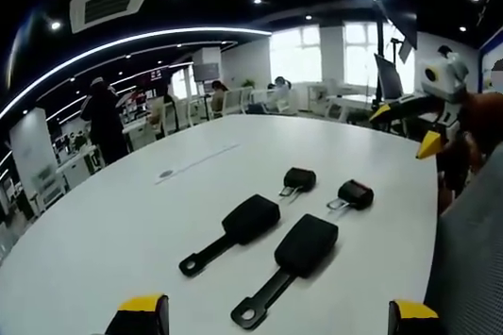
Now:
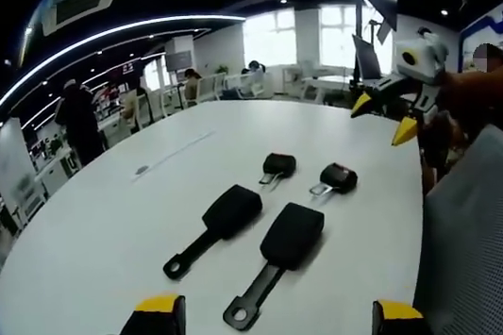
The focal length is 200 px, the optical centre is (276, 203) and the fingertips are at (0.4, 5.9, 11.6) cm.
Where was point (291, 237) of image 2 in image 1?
[305, 246]
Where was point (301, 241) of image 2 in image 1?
[314, 251]
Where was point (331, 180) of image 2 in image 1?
[348, 196]
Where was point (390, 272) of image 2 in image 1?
[400, 284]
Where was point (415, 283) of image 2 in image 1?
[424, 294]
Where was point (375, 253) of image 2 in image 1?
[386, 266]
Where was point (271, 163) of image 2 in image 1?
[291, 177]
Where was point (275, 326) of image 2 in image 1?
[283, 327]
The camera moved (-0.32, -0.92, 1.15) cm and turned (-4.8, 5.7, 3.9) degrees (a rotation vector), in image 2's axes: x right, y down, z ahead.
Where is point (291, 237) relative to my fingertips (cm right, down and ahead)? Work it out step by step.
Match in image 1: (305, 246)
Lens distortion: small
With the camera's turn undone = (305, 246) rotated by (4.8, -5.7, -3.9) degrees = (287, 227)
Shift in y = 227 − 237 = -10 px
Pixels from centre = 227 − 203 = 24 px
Depth = (focal length × move down − pixels from centre × move ahead) / shift = (200 × (-0.92) − 24 × 1.15) / (-10) = (-184 − 27.6) / (-10) = -211.6 / (-10) = 21.2 cm
Right of the camera = (x − centre x) × depth / focal length = (291 − 276) × 21.2 / 200 = 1.6 cm
Down from the camera = (y − centre y) × depth / focal length = (237 − 203) × 21.2 / 200 = 3.6 cm
Offset = (right, down, depth) − fingertips = (1.6, 3.6, 21.2) − (0.4, 5.9, 11.6) = (1.2, -2.3, 9.6) cm
Between the fingers? no
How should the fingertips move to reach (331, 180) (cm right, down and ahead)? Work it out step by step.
Match in image 1: (348, 196)
Lens distortion: small
With the camera's turn undone = (348, 196) rotated by (4.8, -5.7, -3.9) degrees = (325, 175)
Shift in x = 325 − 331 = -6 px, too small to triangulate
Estimated depth ≈ 29.9 cm
Right of the camera ≈ 8.5 cm
Down from the camera ≈ -3.6 cm
Offset = (right, down, depth) − fingertips = (8.5, -3.6, 29.9) − (0.4, 5.9, 11.6) = (8.1, -9.5, 18.3) cm
Between the fingers? no
